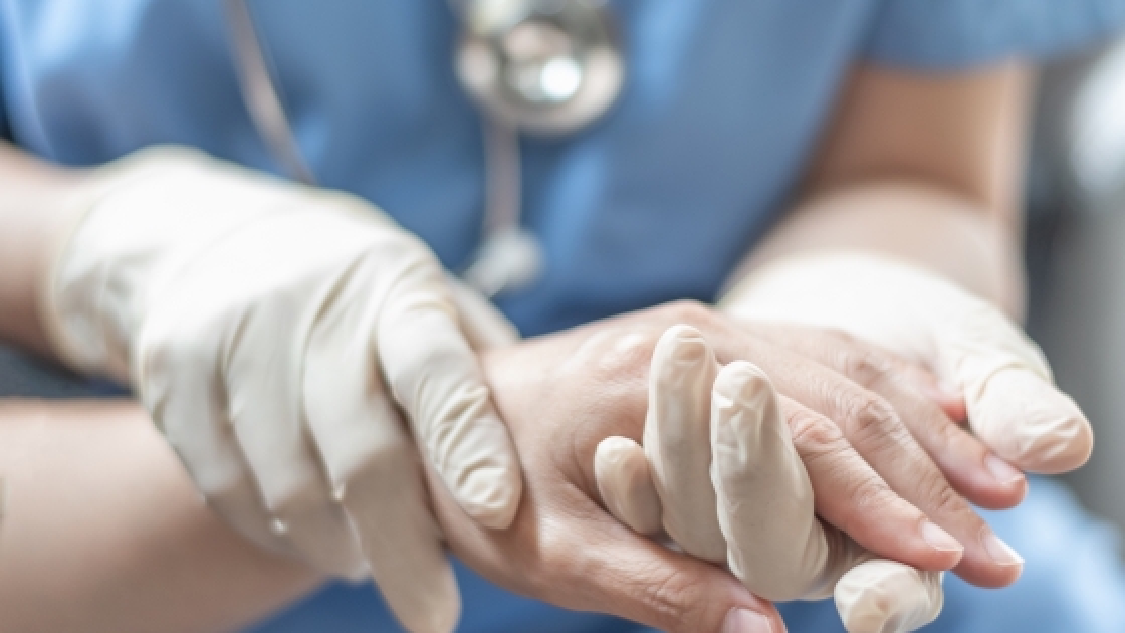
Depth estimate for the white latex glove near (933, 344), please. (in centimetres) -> The white latex glove near (933, 344) sits about 46.9 centimeters away.
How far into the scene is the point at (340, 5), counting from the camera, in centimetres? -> The camera is 55.2 centimeters from the point at (340, 5).
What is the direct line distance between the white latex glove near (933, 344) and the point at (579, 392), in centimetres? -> 12.9 centimeters or so.
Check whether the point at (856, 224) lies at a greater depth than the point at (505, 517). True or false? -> true
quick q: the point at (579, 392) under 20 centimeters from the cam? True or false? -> false
